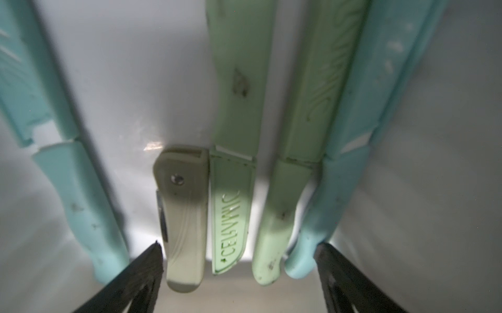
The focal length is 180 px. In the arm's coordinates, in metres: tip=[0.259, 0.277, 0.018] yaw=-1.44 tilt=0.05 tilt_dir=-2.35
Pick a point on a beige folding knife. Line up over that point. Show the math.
Beige folding knife: pixel (184, 230)
Spot straight below the gripper: (244, 253)
Offset right in the picture ≈ -0.027 m
Offset up in the picture ≈ 0.024 m
Picture right, in the arm's axes = (cos(yaw), sin(yaw)) = (cos(-1.44), sin(-1.44)) = (0.130, -0.991)
Picture up, in the arm's axes = (-sin(yaw), cos(yaw)) = (0.991, 0.130)
Move = offset right · picture right + offset up · picture up = -0.027 · (0.130, -0.991) + 0.024 · (0.991, 0.130) = (0.020, 0.030) m
Goal = tip + move = (0.259, 0.277) + (0.020, 0.030) = (0.279, 0.307) m
Distance to move = √(0.020² + 0.030²) = 0.036 m
Lined up already (within 0.02 m)? 0.036 ≥ 0.02, so no
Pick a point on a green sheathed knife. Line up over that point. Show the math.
Green sheathed knife: pixel (230, 216)
Spot straight below the gripper: (244, 253)
Offset right in the picture ≈ -0.007 m
Offset up in the picture ≈ 0.027 m
Picture right, in the arm's axes = (cos(yaw), sin(yaw)) = (cos(-1.44), sin(-1.44)) = (0.130, -0.991)
Picture up, in the arm's axes = (-sin(yaw), cos(yaw)) = (0.991, 0.130)
Move = offset right · picture right + offset up · picture up = -0.007 · (0.130, -0.991) + 0.027 · (0.991, 0.130) = (0.026, 0.010) m
Goal = tip + move = (0.259, 0.277) + (0.026, 0.010) = (0.285, 0.287) m
Distance to move = √(0.026² + 0.010²) = 0.028 m
Lined up already (within 0.02 m)? 0.028 ≥ 0.02, so no
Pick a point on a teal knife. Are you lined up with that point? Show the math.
Teal knife: pixel (81, 200)
Spot straight below the gripper: (244, 253)
Offset right in the picture ≈ -0.070 m
Offset up in the picture ≈ 0.037 m
Picture right, in the arm's axes = (cos(yaw), sin(yaw)) = (cos(-1.44), sin(-1.44)) = (0.130, -0.991)
Picture up, in the arm's axes = (-sin(yaw), cos(yaw)) = (0.991, 0.130)
Move = offset right · picture right + offset up · picture up = -0.070 · (0.130, -0.991) + 0.037 · (0.991, 0.130) = (0.028, 0.074) m
Goal = tip + move = (0.259, 0.277) + (0.028, 0.074) = (0.287, 0.351) m
Distance to move = √(0.028² + 0.074²) = 0.079 m
Lined up (within 0.02 m)? 0.079 ≥ 0.02, so no
